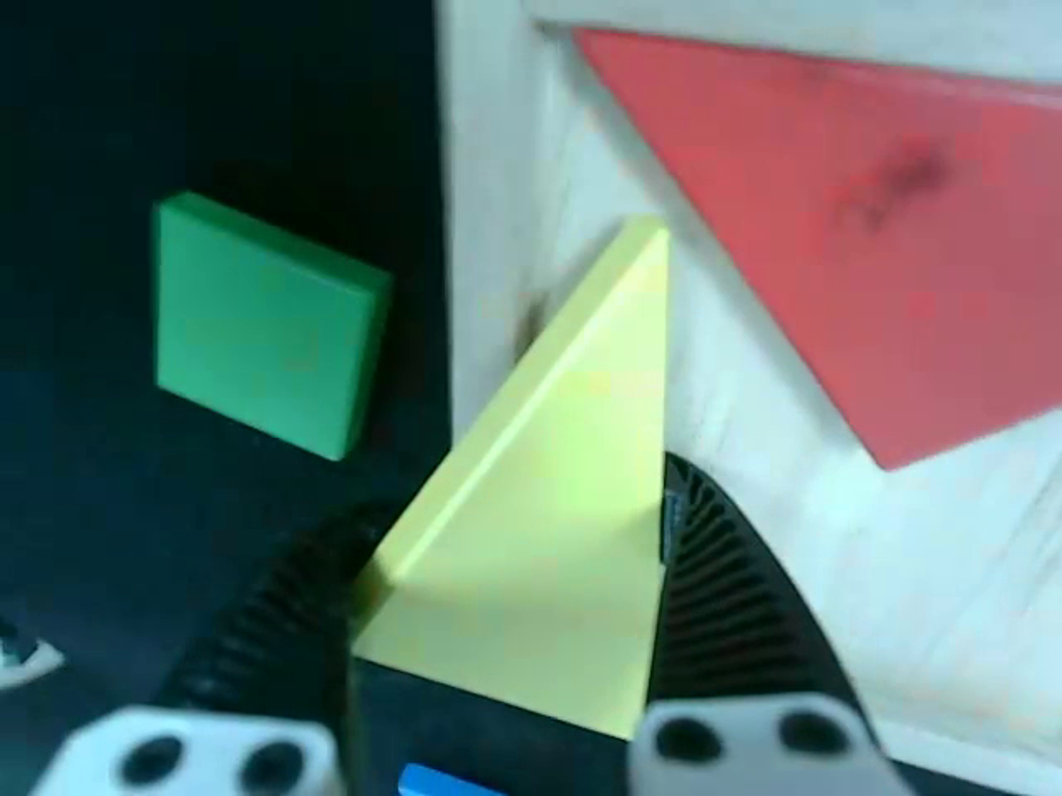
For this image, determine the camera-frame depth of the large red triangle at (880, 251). ~9.0 centimeters
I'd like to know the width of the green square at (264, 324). ~3.6 centimeters
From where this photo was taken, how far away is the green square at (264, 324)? ~11.7 centimeters
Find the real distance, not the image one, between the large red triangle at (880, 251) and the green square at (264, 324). ~8.7 centimeters
